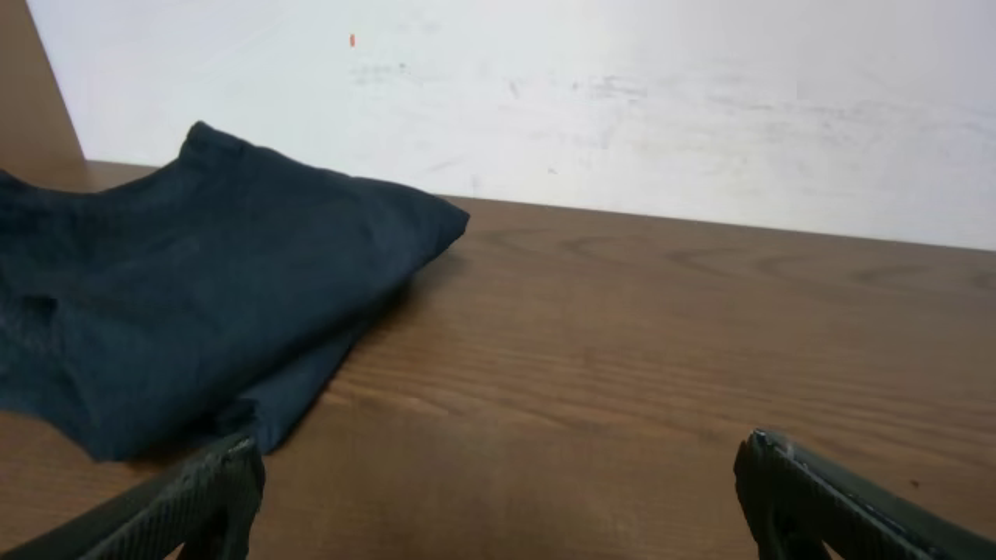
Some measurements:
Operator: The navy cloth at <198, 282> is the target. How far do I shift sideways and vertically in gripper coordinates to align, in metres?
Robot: Go 0.165 m left and 0.049 m down.
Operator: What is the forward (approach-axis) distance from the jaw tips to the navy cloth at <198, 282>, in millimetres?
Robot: It's 175 mm.
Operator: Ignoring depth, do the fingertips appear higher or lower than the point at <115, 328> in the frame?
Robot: In the frame, the fingertips appear lower than the point at <115, 328>.
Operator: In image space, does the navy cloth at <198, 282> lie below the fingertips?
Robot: No.
